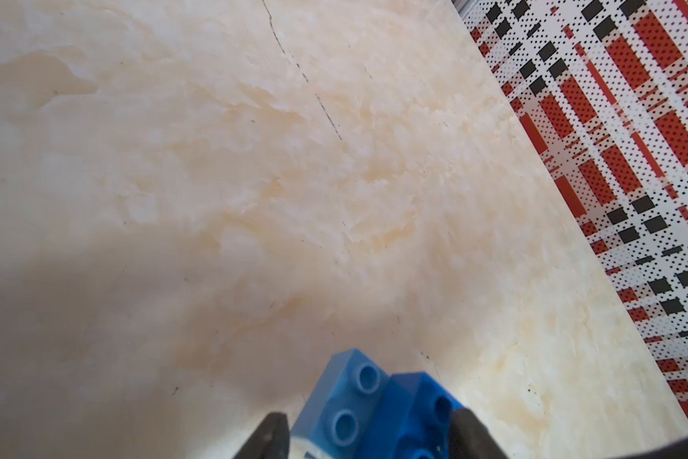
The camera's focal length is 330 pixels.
How far in front of the tool tip does the blue toy brick @ (350, 385) sit along the gripper's axis, ignoring sideways offset?
(1) 6.2 centimetres (2) 1.7 centimetres (3) 3.2 centimetres
Answer:
(2)
